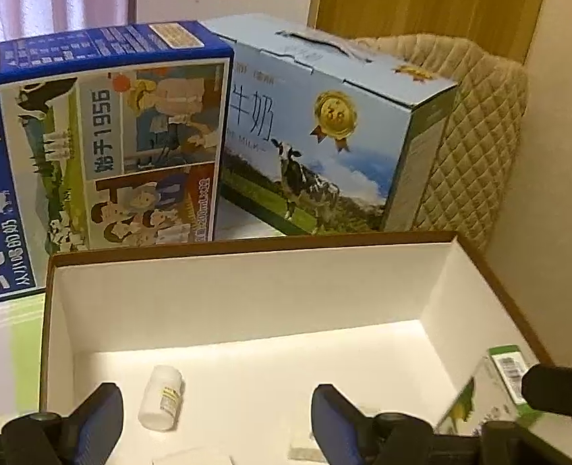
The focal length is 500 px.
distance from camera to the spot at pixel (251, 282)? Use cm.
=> 39.6 cm.
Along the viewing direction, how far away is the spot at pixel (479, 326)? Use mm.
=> 404 mm.
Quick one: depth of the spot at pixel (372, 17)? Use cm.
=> 62.4 cm.
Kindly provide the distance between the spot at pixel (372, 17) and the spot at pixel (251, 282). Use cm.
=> 42.4 cm.
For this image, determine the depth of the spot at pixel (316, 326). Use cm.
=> 45.6 cm.
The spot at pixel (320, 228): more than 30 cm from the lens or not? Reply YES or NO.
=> YES.
